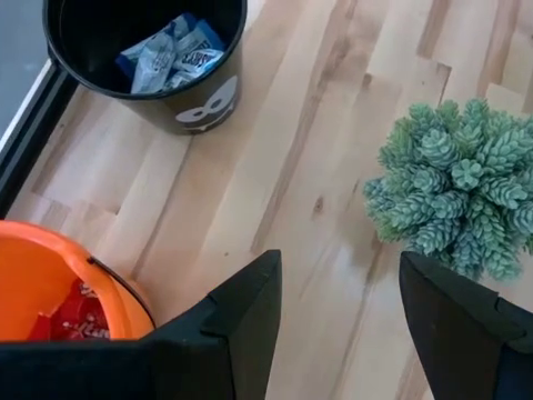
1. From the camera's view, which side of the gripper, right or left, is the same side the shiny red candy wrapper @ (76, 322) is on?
left
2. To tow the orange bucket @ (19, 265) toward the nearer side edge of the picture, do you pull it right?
no
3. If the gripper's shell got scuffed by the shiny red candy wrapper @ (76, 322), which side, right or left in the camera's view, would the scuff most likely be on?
left
